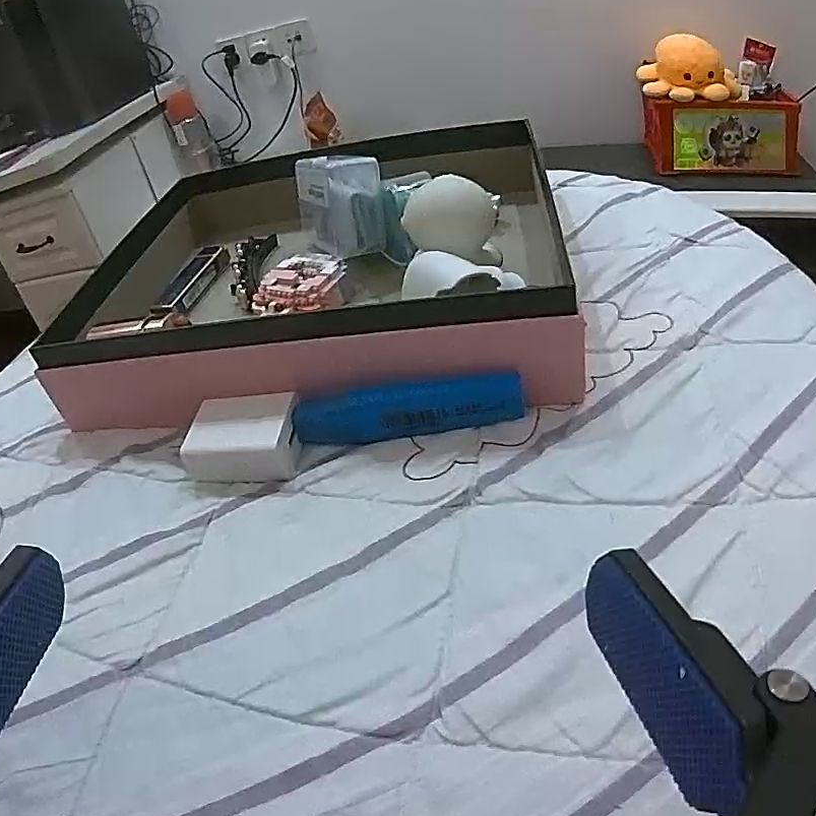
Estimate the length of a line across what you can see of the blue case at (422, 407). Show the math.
Real size ≈ 10.1 cm
Opposite edges: (295, 425), (522, 394)
Size in pixels = √((522 − 295)² + (425 − 394)²) = 229 px
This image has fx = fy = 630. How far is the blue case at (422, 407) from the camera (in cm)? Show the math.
Depth = focal length × real size / size in pixels = 630 × 10.1 / 229 = 27.8 cm
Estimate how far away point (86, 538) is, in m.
0.27
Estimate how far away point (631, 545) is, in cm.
19.7
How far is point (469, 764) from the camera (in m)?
0.15
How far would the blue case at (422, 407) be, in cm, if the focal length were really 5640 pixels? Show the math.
Depth = focal length × real size / size in pixels = 5640 × 10.1 / 229 = 248.8 cm
